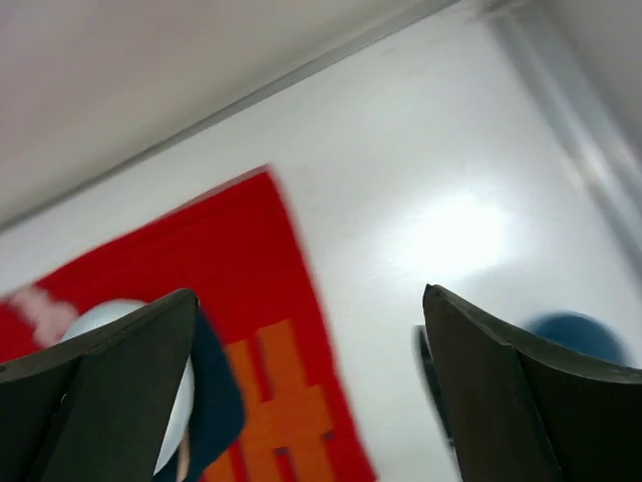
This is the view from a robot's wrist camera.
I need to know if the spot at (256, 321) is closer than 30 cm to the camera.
Nope.
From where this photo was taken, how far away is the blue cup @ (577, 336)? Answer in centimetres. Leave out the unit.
28.2
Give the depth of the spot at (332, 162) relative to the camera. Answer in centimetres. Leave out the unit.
47.6
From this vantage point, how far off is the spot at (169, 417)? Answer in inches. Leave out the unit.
4.8
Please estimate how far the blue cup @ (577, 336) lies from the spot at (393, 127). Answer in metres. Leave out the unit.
0.290
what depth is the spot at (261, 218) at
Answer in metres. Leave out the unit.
0.485
